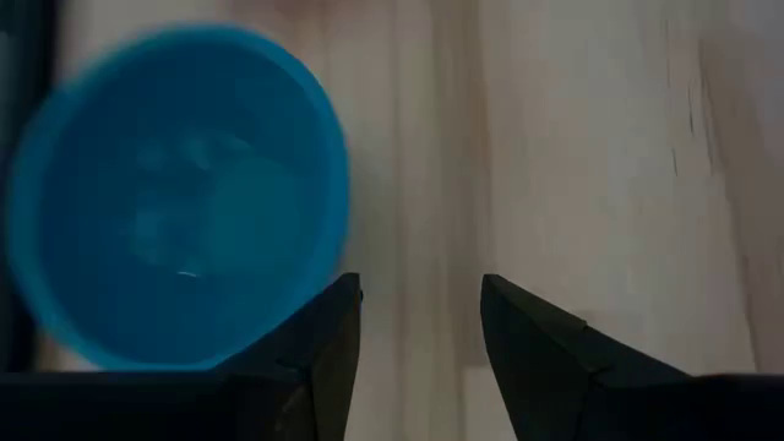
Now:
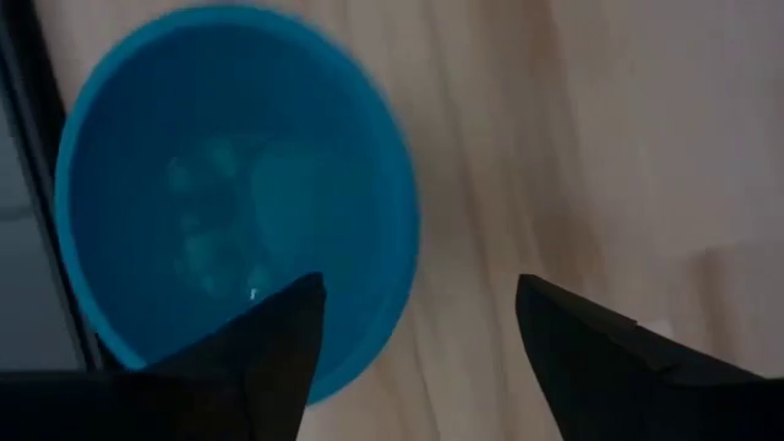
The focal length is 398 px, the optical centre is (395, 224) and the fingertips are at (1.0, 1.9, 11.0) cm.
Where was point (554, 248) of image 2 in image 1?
[461, 307]
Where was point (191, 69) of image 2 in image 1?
[194, 73]
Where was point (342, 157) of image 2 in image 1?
[300, 176]
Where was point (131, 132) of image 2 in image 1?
[123, 111]
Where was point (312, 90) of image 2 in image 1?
[290, 114]
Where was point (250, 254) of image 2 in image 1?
[192, 240]
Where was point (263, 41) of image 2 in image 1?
[262, 66]
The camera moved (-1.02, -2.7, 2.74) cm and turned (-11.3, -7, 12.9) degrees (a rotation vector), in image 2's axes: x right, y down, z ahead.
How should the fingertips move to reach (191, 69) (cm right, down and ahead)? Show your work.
In image 1: (194, 73)
Lens distortion: small
Corrected for the turn = (194, 73) rotated by (11.3, 7, -12.9) degrees = (200, 35)
Disparity in y = 35 - 69 = -34 px
Pixels from centre = 35 - 224 = -189 px
Depth = (focal length * move down - pixels from centre * move ahead) / disparity = (398 * (-2.7) - (-189) * 2.74) / (-34) = (-1074.6 - (-517.86)) / (-34) = -556.74 / (-34) = 16.4 cm
Right of the camera = (x - centre x) * depth / focal length = (191 - 395) * 16.4 / 398 = -8.4 cm
Down from the camera = (y - centre y) * depth / focal length = (69 - 224) * 16.4 / 398 = -6.4 cm
Offset = (right, down, depth) - fingertips = (-8.4, -6.4, 16.4) - (1.0, 1.9, 11.0) = (-9.4, -8.3, 5.4) cm
Between the fingers? no
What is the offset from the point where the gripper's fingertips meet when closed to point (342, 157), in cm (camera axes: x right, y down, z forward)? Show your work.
In image 1: (300, 176)
Lens distortion: small
Corrected for the turn = (300, 176) rotated by (11.3, 7, -12.9) degrees = (330, 114)
Disparity in y = 114 - 157 = -43 px
Pixels from centre = 114 - 224 = -110 px
Depth = (focal length * move down - pixels from centre * move ahead) / disparity = (398 * (-2.7) - (-110) * 2.74) / (-43) = (-1074.6 - (-301.4)) / (-43) = -773.2 / (-43) = 18.0 cm
Right of the camera = (x - centre x) * depth / focal length = (342 - 395) * 18.0 / 398 = -2.4 cm
Down from the camera = (y - centre y) * depth / focal length = (157 - 224) * 18.0 / 398 = -3.0 cm
Offset = (right, down, depth) - fingertips = (-2.4, -3.0, 18.0) - (1.0, 1.9, 11.0) = (-3.4, -4.9, 7.0) cm
Between the fingers? no
